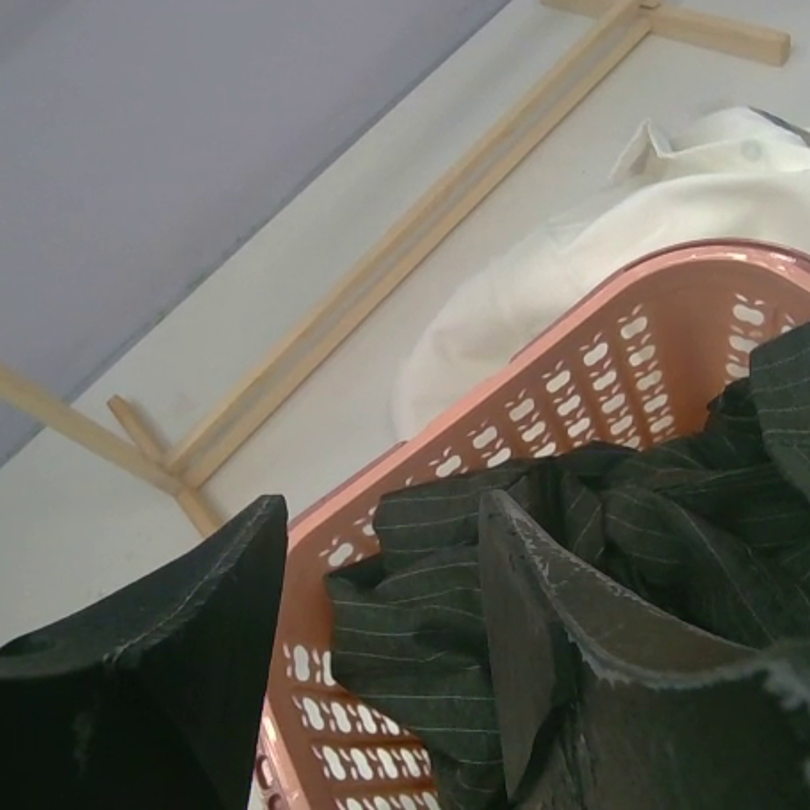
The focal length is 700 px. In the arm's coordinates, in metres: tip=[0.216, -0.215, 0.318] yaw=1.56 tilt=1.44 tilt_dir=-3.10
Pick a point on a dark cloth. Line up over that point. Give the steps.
Dark cloth: pixel (793, 520)
Spot straight below the gripper: (599, 720)
Error right in the picture ≈ 0.107 m
Error up in the picture ≈ 0.055 m
Picture right, in the arm's axes = (cos(yaw), sin(yaw)) = (cos(1.56), sin(1.56)) = (0.011, 1.000)
Picture up, in the arm's axes = (-sin(yaw), cos(yaw)) = (-1.000, 0.011)
Move = error right · picture right + error up · picture up = 0.107 · (0.011, 1.000) + 0.055 · (-1.000, 0.011) = (-0.054, 0.108) m
Goal = tip + move = (0.216, -0.215) + (-0.054, 0.108) = (0.162, -0.107) m
Distance to move = √((-0.054)² + 0.108²) = 0.121 m
Already lined up (within 0.02 m)? 0.121 ≥ 0.02, so no
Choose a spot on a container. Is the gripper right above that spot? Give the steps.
Container: pixel (627, 372)
Spot straight below the gripper: (599, 720)
Error right in the picture ≈ 0.053 m
Error up in the picture ≈ 0.144 m
Picture right, in the arm's axes = (cos(yaw), sin(yaw)) = (cos(1.56), sin(1.56)) = (0.011, 1.000)
Picture up, in the arm's axes = (-sin(yaw), cos(yaw)) = (-1.000, 0.011)
Move = error right · picture right + error up · picture up = 0.053 · (0.011, 1.000) + 0.144 · (-1.000, 0.011) = (-0.143, 0.055) m
Goal = tip + move = (0.216, -0.215) + (-0.143, 0.055) = (0.073, -0.160) m
Distance to move = √((-0.143)² + 0.055²) = 0.153 m
Lined up (within 0.02 m)? 0.153 ≥ 0.02, so no
